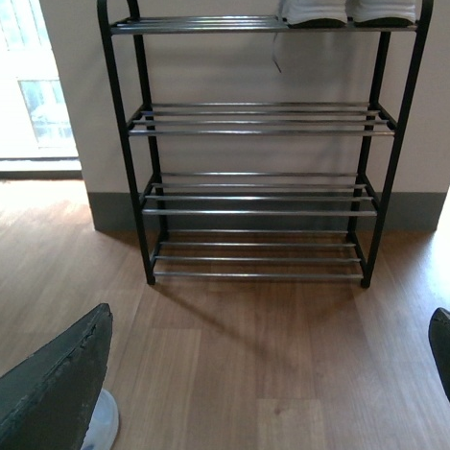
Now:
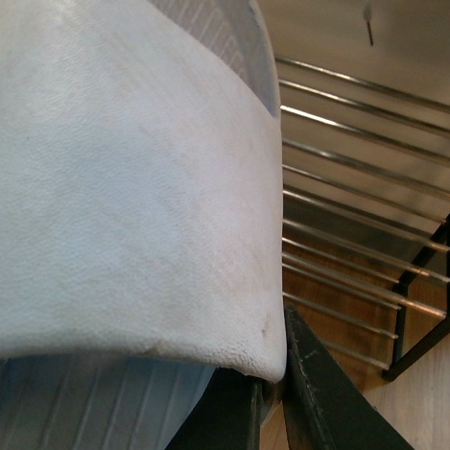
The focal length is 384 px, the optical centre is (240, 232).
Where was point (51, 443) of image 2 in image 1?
on the gripper
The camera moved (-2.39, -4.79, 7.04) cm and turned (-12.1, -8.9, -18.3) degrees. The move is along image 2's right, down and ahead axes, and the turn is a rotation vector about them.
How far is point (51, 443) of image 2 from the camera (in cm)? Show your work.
In image 1: it moves with the camera, so can't triangulate
Depth ≈ 7.2 cm
